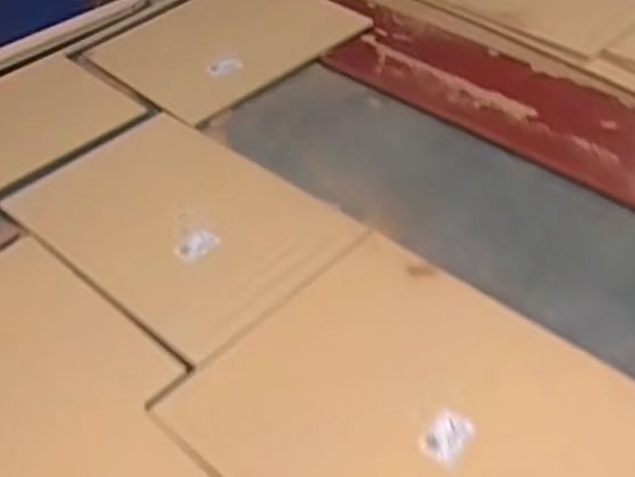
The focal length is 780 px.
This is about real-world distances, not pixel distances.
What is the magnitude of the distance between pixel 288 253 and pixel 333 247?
0.203 feet

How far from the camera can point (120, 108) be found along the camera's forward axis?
133.0cm

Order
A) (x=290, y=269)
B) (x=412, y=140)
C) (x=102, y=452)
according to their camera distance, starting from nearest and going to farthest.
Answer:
(x=102, y=452) < (x=290, y=269) < (x=412, y=140)

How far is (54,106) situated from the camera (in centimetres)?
133.9

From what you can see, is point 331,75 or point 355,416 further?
point 331,75

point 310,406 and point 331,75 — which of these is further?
point 331,75

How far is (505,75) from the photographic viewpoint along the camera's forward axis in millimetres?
1360

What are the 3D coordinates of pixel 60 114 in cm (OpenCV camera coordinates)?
(-44.0, -21.2, 132.3)

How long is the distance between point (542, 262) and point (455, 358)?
18.8 centimetres

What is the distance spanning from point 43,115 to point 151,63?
22.6cm

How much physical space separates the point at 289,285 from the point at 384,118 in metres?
0.366

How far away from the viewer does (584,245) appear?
1.019 meters

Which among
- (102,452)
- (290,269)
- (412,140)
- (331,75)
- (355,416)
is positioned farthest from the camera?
(331,75)

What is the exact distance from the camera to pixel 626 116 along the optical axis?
123.1cm

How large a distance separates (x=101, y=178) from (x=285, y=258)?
0.337 m

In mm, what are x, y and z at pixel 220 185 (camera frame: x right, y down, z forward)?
(-144, -78, 1158)

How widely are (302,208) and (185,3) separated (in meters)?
0.680

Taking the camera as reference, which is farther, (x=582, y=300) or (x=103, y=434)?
(x=582, y=300)

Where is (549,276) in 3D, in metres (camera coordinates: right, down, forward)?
(0.296, 0.048, 1.009)

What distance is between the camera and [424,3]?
1.550 m

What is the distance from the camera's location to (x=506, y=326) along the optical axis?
955mm

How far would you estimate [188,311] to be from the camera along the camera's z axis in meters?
0.987

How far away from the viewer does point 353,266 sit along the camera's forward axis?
1031 mm
